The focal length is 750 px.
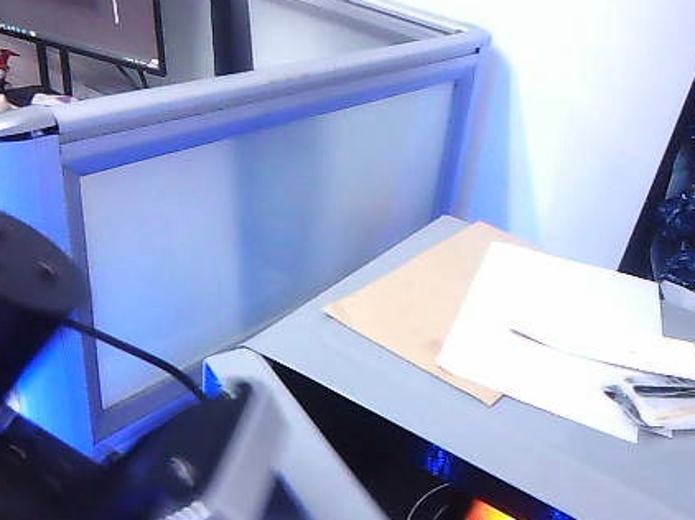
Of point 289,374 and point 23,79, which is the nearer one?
point 289,374

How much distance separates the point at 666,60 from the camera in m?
0.847

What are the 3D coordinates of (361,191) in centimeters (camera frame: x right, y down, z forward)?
(1.7, -7.9, 87.7)

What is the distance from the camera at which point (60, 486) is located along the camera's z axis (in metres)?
0.300

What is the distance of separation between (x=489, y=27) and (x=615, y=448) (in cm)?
66.9

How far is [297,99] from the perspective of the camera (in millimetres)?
715

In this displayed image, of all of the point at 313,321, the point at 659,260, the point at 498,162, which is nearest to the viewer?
the point at 313,321

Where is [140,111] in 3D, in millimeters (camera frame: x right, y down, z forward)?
(-151, -109, 576)

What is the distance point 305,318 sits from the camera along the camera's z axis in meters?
0.536

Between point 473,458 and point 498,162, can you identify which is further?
point 498,162

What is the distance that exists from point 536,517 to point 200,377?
0.414 m

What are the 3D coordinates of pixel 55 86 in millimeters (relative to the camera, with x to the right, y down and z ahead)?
(-552, -328, 1506)

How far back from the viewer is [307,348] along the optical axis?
0.506 m

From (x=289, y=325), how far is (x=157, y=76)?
0.917 metres

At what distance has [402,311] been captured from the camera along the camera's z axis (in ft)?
1.810

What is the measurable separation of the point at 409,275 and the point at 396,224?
374 mm

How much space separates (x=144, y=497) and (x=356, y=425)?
0.230 metres

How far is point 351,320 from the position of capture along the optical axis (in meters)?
0.536

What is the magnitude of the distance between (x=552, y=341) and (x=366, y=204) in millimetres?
404

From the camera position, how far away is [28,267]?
0.285 metres

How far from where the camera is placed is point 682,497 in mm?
418

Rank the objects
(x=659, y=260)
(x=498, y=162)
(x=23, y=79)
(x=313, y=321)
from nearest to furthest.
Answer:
(x=313, y=321) < (x=659, y=260) < (x=498, y=162) < (x=23, y=79)
